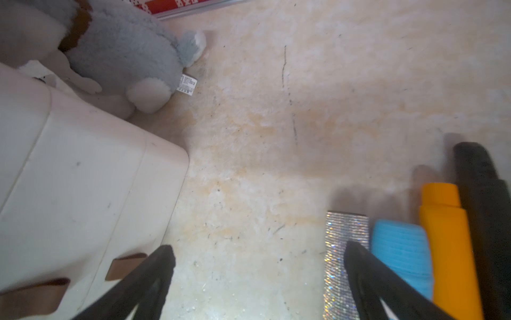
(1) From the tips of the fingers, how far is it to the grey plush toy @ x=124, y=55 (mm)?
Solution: 270 millimeters
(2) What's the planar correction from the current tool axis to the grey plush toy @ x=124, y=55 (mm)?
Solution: left 168 millimeters, up 95 millimeters
